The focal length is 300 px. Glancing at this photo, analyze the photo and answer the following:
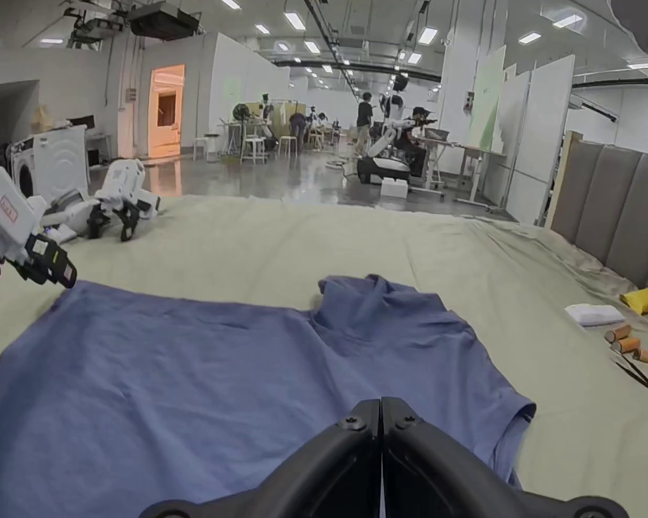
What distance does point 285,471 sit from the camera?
6.2 cm

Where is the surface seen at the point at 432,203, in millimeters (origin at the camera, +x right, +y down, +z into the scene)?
(1231, -655, 3234)

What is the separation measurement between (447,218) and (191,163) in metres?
5.52

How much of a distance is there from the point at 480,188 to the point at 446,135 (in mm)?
901

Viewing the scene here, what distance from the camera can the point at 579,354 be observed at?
29.0 centimetres

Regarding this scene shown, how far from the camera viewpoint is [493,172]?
3305mm

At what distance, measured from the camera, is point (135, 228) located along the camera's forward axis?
2.241 ft

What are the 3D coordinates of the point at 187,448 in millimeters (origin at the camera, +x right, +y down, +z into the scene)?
(-123, 154, 203)

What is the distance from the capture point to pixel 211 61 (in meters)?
5.55

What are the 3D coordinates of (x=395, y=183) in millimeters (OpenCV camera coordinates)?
(793, -878, 3270)

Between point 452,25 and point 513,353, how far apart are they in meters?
6.49

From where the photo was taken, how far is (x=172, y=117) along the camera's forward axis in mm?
6157

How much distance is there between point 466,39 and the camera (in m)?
4.18

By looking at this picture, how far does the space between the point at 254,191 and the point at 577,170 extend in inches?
124.62

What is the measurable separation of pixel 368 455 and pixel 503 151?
3.89m

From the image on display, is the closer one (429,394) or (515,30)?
(429,394)

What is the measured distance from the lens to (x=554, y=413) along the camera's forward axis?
216 millimetres

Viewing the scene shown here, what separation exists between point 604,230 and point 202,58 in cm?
760.5

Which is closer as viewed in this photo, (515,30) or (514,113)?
(514,113)

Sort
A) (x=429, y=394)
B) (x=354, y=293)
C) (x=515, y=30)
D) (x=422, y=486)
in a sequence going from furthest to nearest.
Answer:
(x=515, y=30), (x=354, y=293), (x=429, y=394), (x=422, y=486)

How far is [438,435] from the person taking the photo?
0.07 m

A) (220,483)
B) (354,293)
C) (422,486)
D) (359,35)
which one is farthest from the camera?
(359,35)

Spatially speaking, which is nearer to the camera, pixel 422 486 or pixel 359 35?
pixel 422 486
